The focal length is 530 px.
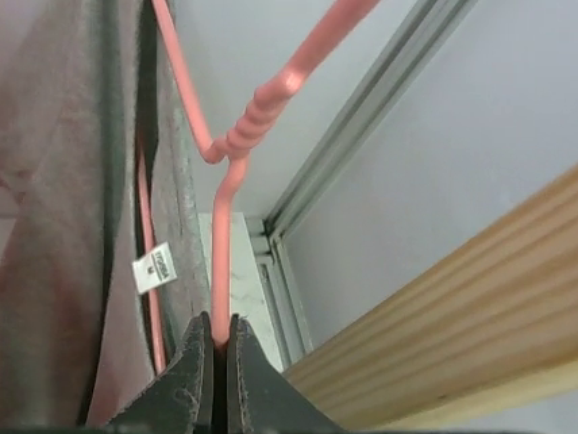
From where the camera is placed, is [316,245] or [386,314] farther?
[316,245]

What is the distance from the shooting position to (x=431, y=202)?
1.625ft

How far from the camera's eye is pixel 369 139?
22.53 inches

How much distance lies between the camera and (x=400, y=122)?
0.528 metres

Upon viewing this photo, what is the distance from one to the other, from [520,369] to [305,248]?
568 millimetres

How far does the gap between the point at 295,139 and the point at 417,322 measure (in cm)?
45.4

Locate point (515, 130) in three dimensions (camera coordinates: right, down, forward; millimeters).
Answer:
(166, -63, 416)

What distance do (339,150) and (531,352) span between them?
0.483 meters

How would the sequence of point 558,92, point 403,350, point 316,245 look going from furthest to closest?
1. point 316,245
2. point 558,92
3. point 403,350

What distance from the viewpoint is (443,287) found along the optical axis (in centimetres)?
17.1

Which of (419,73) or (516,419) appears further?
(419,73)

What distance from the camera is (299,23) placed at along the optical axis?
467 millimetres

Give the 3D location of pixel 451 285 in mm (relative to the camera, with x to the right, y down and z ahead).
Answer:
(50, 21, 167)

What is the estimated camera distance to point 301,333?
68.8cm

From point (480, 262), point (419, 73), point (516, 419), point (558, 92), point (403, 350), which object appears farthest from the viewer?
point (419, 73)

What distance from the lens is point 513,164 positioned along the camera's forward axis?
0.418 m

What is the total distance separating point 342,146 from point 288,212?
5.75 inches

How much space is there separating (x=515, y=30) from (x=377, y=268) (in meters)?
0.253

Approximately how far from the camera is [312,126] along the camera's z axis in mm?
599

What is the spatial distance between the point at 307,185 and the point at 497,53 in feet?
0.909

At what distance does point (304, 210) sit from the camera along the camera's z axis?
0.696 metres

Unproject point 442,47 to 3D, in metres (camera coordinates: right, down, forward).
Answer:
(0.129, -0.143, 0.479)

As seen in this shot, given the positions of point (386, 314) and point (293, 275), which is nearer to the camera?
point (386, 314)
